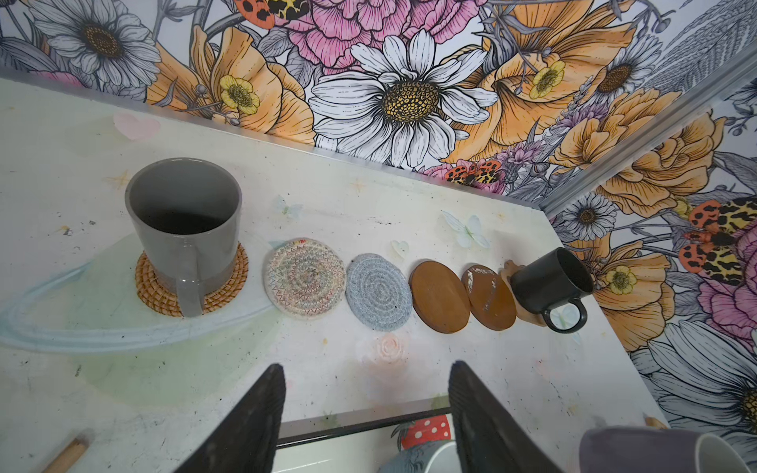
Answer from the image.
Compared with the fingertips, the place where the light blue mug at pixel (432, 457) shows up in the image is lower.
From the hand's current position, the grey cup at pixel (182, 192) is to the left.
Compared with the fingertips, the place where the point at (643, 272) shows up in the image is higher.
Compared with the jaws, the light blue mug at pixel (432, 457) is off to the right.
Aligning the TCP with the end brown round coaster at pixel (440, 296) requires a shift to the right.
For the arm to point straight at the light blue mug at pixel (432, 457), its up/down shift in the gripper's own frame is 0.15 m down.
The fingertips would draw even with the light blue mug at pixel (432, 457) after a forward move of 0.05 m.
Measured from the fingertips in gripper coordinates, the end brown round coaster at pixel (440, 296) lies 0.12 m right, 0.19 m down and 0.27 m forward.
